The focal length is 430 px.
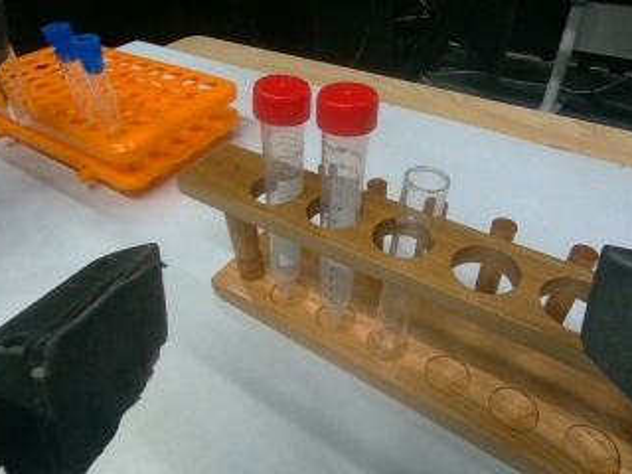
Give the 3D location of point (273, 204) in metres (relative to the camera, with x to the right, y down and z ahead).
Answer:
(-0.017, -0.013, 0.179)

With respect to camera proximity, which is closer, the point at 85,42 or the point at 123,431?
the point at 123,431

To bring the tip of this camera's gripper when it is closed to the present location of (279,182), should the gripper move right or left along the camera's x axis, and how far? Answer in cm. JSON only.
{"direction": "left", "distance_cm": 2.7}

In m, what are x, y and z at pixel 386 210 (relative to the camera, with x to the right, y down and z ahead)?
(0.028, -0.011, 0.169)

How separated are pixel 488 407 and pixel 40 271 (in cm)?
27.4

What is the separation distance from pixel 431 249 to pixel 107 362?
0.112 m

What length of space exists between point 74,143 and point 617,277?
0.346 m

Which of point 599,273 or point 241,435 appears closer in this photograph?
point 599,273

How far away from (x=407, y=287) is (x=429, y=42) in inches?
78.64

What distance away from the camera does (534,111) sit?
0.426 m

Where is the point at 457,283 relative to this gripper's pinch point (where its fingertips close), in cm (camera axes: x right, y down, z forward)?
(3.4, 0.9, 2.7)

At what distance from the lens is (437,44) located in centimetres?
194.2

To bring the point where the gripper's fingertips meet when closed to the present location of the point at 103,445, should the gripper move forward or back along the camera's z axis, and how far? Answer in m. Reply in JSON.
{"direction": "back", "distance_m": 0.045}

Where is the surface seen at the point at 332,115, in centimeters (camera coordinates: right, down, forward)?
(0.6, -3.9, 13.8)

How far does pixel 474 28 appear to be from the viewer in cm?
170.5

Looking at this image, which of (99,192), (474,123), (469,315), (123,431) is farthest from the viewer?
(474,123)

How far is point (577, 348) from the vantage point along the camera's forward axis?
119 millimetres

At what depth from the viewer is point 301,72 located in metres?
0.531

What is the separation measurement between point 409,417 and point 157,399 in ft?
0.396

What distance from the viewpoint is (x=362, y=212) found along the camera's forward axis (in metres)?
0.169

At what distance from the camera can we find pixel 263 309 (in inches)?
8.98

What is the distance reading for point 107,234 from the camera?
30.2 cm

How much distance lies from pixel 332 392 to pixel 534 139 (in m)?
0.313

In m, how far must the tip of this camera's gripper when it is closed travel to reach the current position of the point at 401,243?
0.045

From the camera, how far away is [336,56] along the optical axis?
157.2cm

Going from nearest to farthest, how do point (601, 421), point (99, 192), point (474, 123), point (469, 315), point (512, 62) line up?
point (469, 315), point (601, 421), point (99, 192), point (474, 123), point (512, 62)

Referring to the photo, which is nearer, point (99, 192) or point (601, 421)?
point (601, 421)
